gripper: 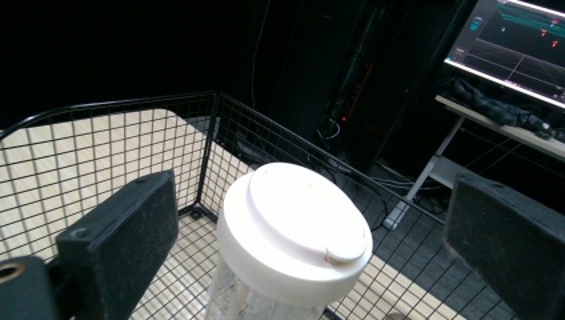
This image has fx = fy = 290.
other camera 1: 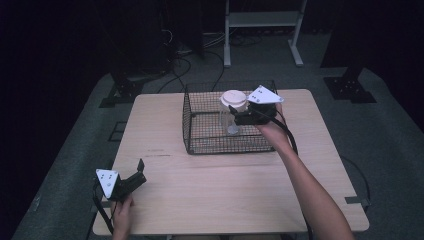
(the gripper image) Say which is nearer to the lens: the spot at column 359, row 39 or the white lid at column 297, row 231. The white lid at column 297, row 231.
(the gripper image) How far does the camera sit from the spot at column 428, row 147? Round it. Roughly 6 ft.
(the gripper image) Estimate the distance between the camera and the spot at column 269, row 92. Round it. Roughly 6 ft.
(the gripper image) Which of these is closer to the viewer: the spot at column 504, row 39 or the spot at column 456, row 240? The spot at column 456, row 240.
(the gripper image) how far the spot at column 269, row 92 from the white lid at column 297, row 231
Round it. Roughly 5 ft.
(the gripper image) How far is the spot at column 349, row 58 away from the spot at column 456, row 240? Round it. Roughly 5 ft.
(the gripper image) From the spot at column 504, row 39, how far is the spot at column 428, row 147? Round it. Roughly 2 ft.
